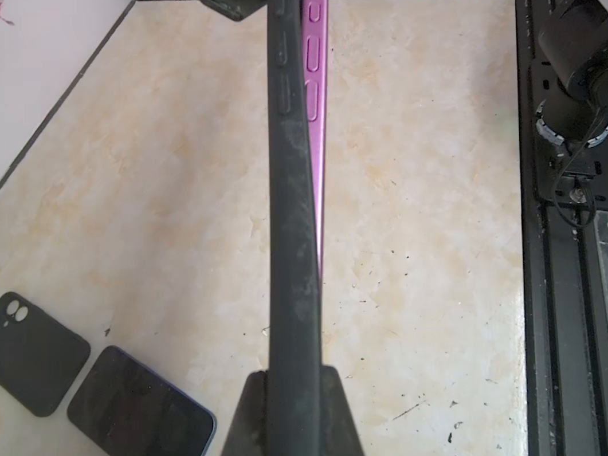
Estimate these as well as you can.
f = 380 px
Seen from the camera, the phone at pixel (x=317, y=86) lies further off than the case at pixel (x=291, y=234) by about 26 mm.
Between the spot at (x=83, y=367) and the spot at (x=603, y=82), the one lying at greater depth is the spot at (x=83, y=367).
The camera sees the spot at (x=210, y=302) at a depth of 428 mm.
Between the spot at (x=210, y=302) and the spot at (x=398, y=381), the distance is 203 mm.
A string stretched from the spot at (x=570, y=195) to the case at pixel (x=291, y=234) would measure 421 mm.
